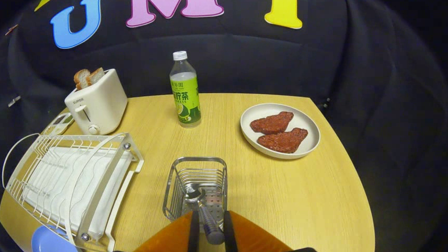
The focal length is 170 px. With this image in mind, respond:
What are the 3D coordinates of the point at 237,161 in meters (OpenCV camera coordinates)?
(0.029, 0.080, 0.336)

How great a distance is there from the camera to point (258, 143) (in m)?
0.357

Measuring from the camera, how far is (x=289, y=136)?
372 millimetres

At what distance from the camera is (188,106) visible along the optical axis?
0.387 meters

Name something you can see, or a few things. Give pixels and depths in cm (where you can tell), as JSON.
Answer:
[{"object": "green drink bottle", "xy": [186, 93], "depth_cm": 36.5}, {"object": "small wire basket", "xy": [174, 189]}, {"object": "white dish rack", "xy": [71, 182], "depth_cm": 25.4}, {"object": "cream toaster", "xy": [97, 102], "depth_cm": 34.5}]

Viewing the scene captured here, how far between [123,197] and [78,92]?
33.6 cm

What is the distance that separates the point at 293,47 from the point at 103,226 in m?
0.832

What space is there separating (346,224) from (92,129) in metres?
0.630

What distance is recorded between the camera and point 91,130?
1.186 feet

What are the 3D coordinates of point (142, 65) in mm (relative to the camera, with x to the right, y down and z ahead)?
(-302, -278, 566)

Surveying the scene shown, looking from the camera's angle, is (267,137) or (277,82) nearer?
(267,137)

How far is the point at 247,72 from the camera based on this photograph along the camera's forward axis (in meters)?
0.640

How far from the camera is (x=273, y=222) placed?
222 millimetres

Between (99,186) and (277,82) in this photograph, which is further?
(277,82)

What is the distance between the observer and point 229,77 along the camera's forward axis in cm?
64.8

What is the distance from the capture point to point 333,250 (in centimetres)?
15.9

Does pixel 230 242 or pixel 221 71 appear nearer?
pixel 230 242

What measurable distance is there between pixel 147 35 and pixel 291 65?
0.561 metres
